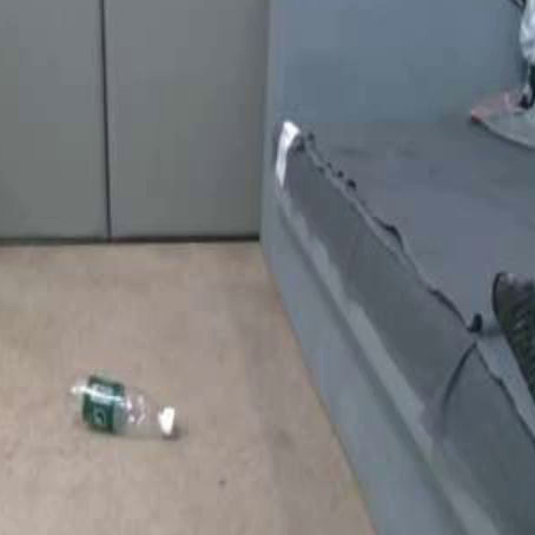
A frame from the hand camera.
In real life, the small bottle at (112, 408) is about 18 centimetres long.
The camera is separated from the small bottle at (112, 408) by 97 centimetres.
